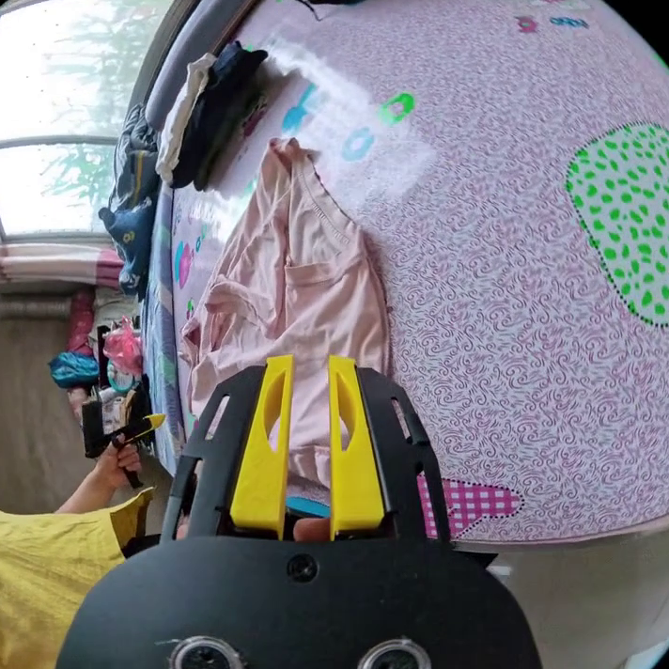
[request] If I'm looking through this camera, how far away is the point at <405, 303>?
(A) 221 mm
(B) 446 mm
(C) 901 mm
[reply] (A)
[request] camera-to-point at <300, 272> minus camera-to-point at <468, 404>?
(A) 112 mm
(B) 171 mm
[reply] (A)
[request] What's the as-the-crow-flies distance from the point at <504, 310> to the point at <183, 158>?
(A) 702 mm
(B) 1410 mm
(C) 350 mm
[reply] (A)
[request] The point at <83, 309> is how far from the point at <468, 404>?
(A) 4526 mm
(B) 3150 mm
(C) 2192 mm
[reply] (B)
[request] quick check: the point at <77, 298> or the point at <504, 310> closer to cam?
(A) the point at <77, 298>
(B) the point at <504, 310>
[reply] (B)
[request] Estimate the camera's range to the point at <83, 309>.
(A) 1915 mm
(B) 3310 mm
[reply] (A)
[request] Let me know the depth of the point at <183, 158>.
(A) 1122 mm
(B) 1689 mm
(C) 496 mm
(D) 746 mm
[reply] (C)
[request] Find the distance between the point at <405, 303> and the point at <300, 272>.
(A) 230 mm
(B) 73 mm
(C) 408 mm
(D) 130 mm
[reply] (D)
